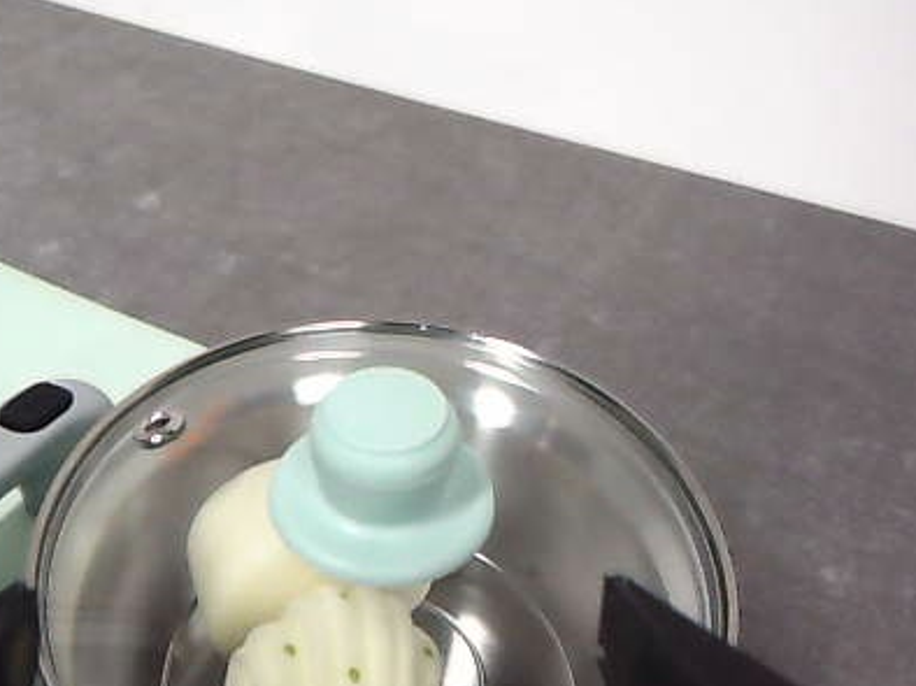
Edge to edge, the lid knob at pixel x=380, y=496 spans 42 mm.
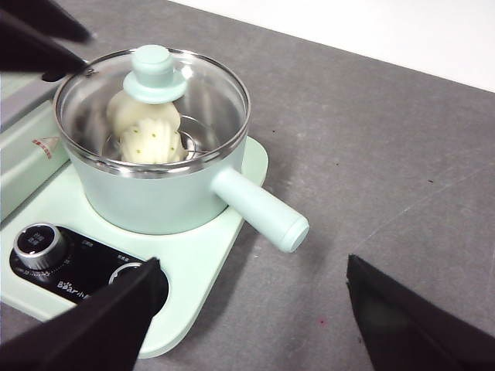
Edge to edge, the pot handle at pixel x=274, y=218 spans 27 mm.
